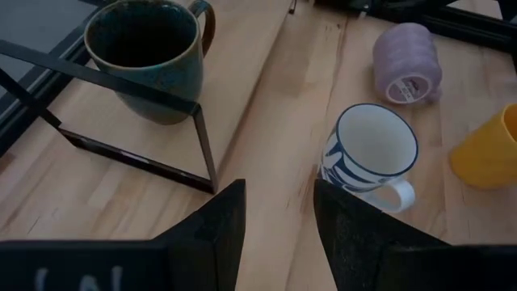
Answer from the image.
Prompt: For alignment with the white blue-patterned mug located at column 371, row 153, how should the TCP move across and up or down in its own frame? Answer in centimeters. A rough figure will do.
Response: Move 10cm right and 4cm down.

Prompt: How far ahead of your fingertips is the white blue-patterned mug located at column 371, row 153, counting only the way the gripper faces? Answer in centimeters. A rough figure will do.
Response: 14cm from the fingertips.

